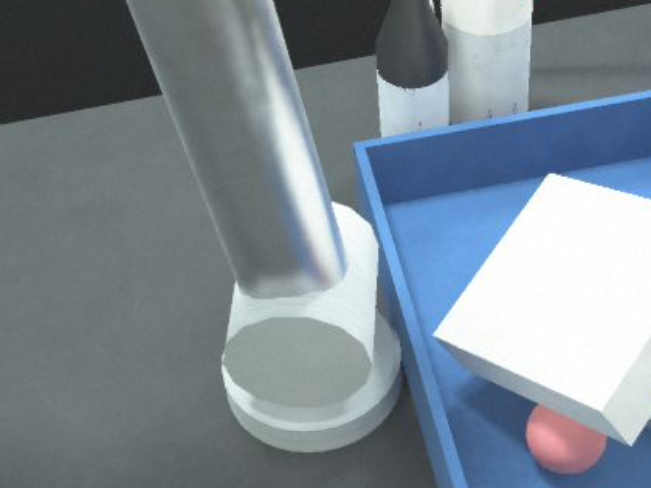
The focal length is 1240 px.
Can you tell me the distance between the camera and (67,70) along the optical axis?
148.0 cm

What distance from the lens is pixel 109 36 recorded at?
1458 mm

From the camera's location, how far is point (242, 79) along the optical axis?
70.8 centimetres

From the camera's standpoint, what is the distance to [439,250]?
1.05 metres

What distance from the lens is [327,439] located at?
90.8cm

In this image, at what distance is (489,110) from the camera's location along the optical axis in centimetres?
106.5

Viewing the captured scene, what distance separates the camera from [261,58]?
2.323 ft

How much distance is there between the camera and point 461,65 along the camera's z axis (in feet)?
3.41

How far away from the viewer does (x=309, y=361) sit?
2.817ft
